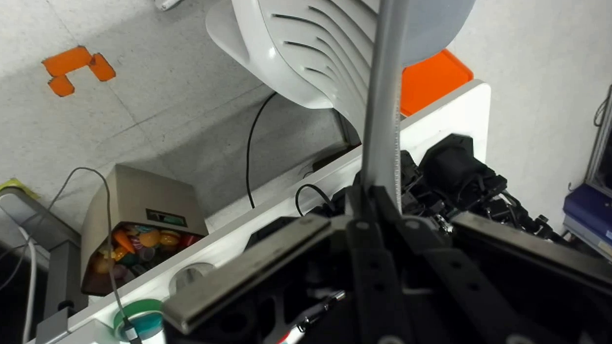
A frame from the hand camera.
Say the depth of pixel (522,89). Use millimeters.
1823 millimeters.
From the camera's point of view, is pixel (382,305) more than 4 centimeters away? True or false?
True.
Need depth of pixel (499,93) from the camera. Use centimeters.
176.1 centimeters.
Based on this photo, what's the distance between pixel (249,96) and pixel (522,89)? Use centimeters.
144.0 centimeters.
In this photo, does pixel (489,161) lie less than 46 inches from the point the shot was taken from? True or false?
False.
